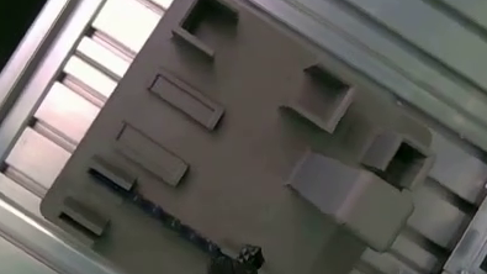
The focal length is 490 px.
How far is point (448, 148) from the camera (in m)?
0.366
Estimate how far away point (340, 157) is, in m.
0.358
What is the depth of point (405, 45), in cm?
36.9
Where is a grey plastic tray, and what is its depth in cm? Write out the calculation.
Pixel: (233, 140)
Edge pixels: (116, 90), (361, 252)
Size in the image = sqrt((361 - 116)^2 + (252 - 90)^2) = 294 px
Real size: about 21.6 cm
Distance = focal length * real size / size in the image = 490 * 21.6 / 294 = 36.0 cm
